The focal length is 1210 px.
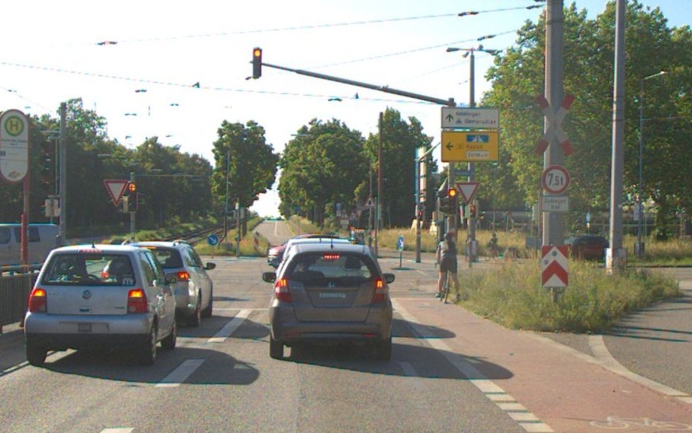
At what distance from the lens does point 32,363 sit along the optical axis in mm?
15181

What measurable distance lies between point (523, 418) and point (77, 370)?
592cm

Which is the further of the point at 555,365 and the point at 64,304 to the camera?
the point at 555,365

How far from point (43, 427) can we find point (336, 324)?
6.40 metres

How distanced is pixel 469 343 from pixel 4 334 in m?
7.11

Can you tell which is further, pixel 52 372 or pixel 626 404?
pixel 52 372

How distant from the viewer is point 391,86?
39459 millimetres

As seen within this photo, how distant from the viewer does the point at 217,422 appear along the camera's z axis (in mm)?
10493

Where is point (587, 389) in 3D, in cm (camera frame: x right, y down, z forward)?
(266, 181, 1331)

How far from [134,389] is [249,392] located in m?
1.32

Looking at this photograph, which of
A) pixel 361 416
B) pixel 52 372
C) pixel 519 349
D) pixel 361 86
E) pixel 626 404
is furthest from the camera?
pixel 361 86

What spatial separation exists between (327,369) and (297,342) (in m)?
1.81

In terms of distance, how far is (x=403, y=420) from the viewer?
10726 millimetres

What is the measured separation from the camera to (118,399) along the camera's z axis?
39.0 feet

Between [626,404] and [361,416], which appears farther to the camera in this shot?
[626,404]

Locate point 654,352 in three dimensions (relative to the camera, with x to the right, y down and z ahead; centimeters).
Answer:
(468, 195, 1830)

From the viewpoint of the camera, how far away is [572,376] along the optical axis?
1453 centimetres

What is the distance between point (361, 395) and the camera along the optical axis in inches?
486

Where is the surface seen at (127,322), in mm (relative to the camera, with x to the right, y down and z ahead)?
(-2679, 1232, 14871)

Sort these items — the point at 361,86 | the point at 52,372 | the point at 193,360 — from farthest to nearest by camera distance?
1. the point at 361,86
2. the point at 193,360
3. the point at 52,372

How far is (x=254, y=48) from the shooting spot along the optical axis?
37.0 metres

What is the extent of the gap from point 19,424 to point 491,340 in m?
10.9

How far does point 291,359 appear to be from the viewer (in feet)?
52.9
